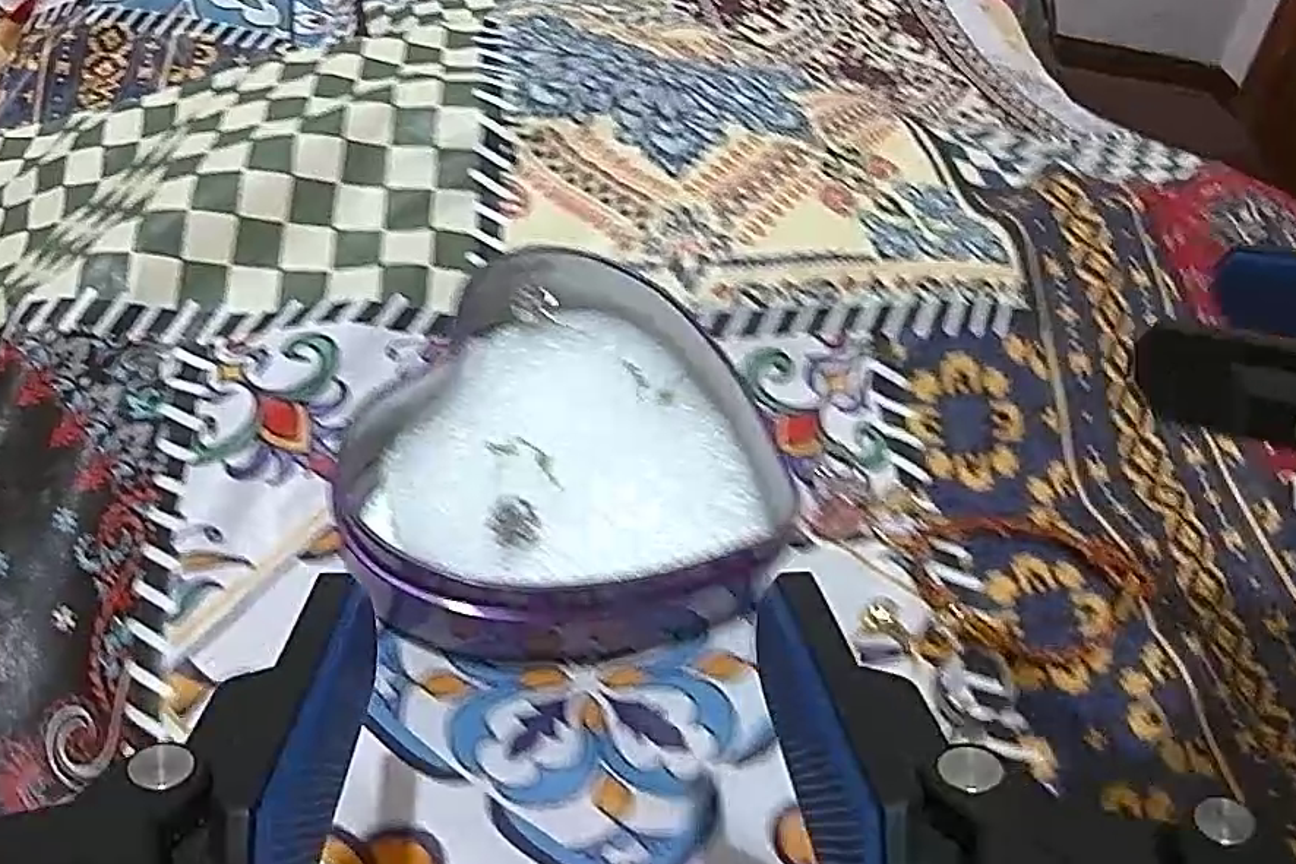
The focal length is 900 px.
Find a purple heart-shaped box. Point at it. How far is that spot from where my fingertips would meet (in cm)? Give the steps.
Where the fingertips would meet: pixel (568, 603), depth ≈ 13.1 cm
Purple heart-shaped box: pixel (448, 611), depth ≈ 18.6 cm
Ahead = object depth - fingertip depth = 18.6 - 13.1 = 5.5 cm
Right of the fingertips ≈ -2.6 cm
Down from the fingertips ≈ 1.7 cm
Straight-line distance = √(ahead² + right² + down²) = √(5.5² + (-2.6)² + 1.7²) = 6.3 cm
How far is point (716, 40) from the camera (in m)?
0.418
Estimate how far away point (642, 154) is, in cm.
28.9
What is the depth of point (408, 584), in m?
0.177
